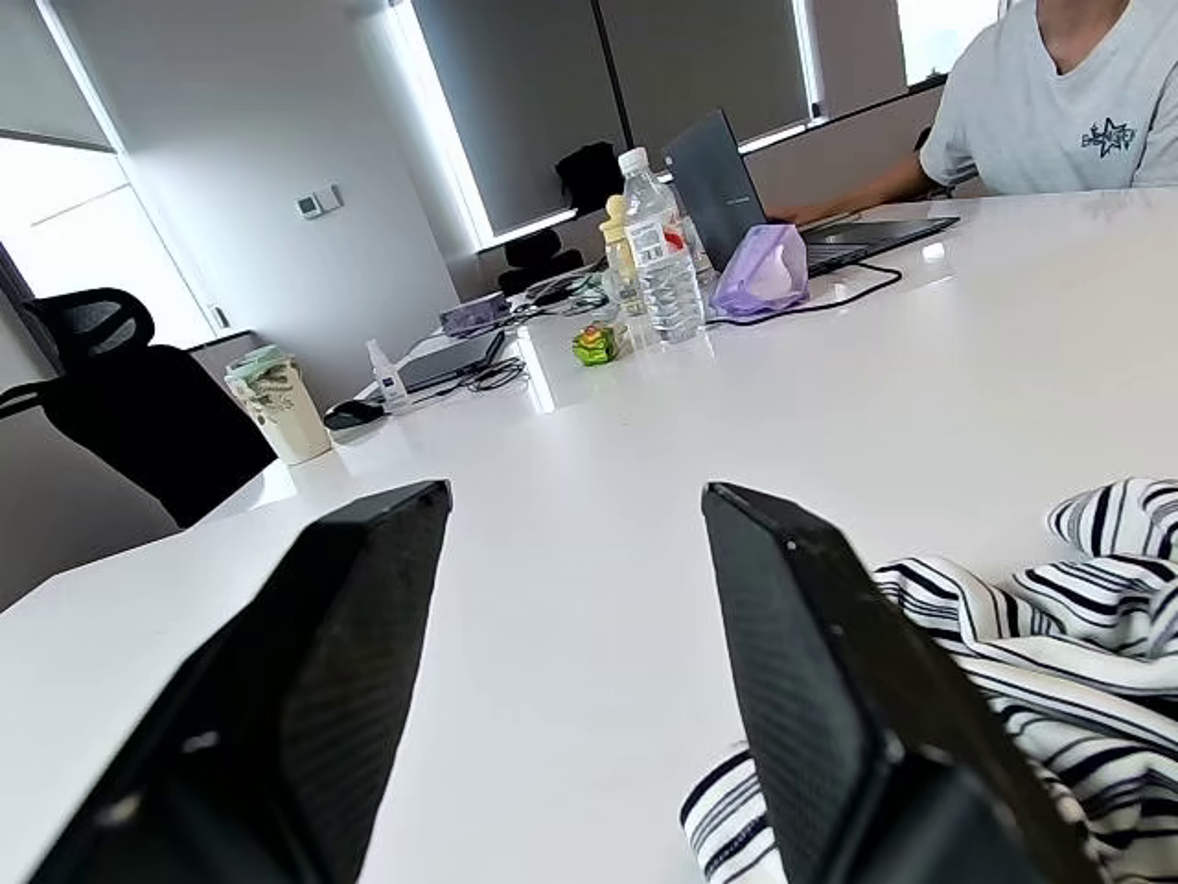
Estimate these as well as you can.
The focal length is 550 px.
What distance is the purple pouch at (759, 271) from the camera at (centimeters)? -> 67.7 centimeters
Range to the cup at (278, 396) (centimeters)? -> 73.2 centimeters
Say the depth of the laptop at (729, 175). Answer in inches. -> 31.5 inches
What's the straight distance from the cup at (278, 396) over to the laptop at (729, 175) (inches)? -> 27.3 inches
